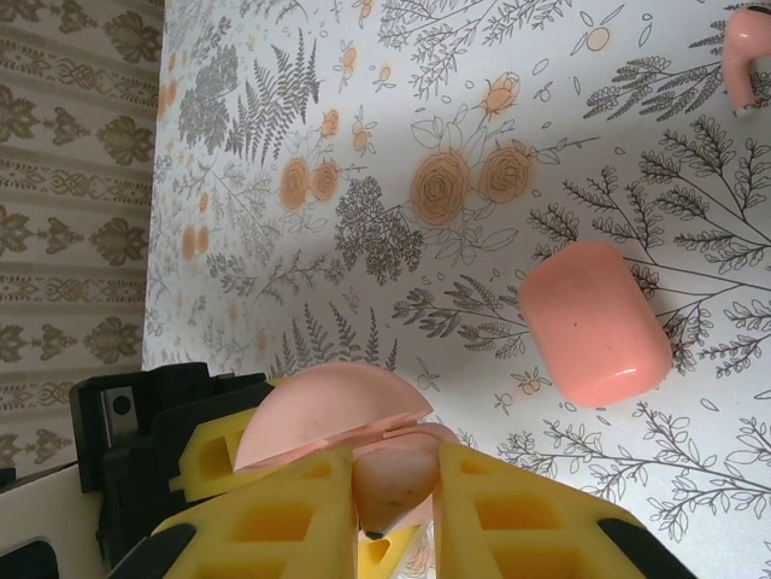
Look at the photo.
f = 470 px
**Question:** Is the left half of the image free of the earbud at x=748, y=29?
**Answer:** yes

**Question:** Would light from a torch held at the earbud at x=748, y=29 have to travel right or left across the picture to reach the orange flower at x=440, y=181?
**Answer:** left

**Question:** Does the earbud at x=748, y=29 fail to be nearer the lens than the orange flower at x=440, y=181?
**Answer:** no

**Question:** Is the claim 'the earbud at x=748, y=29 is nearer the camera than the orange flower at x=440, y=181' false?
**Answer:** no

